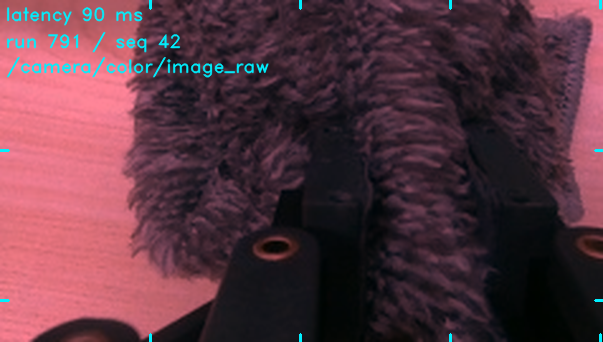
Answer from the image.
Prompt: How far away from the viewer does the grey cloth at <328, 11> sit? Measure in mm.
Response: 99 mm.

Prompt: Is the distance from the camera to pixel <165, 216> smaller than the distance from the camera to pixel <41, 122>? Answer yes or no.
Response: Yes.

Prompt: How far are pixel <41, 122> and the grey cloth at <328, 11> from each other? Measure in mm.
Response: 116 mm.

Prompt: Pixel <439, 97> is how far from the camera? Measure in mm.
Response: 87 mm.

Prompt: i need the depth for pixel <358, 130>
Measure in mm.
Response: 91 mm.

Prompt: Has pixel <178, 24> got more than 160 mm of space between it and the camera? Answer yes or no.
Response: No.

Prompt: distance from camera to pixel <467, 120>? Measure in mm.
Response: 92 mm.

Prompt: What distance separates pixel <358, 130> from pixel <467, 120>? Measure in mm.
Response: 19 mm.

